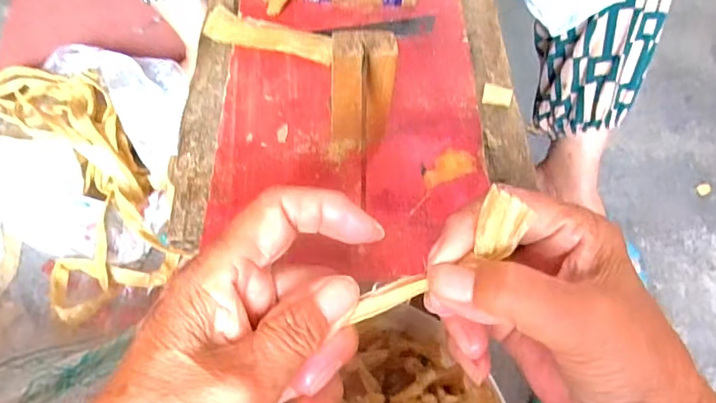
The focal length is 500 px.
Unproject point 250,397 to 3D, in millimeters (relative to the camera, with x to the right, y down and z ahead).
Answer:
(-34, 62, 158)

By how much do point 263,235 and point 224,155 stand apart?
13.7 cm

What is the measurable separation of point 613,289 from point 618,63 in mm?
569

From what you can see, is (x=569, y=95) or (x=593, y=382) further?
(x=569, y=95)

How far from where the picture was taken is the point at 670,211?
84.5 cm

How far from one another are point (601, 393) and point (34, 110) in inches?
35.89

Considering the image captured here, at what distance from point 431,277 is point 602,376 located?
66mm

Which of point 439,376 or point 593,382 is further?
point 439,376

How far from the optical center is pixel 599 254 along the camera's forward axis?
19.5 cm

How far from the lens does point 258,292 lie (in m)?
0.19

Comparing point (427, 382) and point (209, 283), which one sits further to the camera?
point (427, 382)

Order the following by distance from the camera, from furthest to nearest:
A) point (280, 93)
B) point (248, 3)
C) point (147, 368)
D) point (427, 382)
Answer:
point (427, 382) → point (248, 3) → point (280, 93) → point (147, 368)

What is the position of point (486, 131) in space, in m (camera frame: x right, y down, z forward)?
(0.088, -0.048, 0.343)

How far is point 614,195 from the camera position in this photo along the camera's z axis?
862 millimetres

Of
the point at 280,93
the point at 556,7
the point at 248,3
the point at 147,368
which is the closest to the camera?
the point at 147,368

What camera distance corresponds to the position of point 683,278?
78.2 centimetres

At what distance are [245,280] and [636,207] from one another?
0.84 metres

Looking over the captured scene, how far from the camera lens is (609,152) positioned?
0.90 m

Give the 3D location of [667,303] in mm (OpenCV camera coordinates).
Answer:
(475, 156, 768)

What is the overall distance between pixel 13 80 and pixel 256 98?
0.73 metres

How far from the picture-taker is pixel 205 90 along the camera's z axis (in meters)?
0.35

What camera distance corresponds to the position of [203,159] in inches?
12.68

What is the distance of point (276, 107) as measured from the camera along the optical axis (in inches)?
12.99
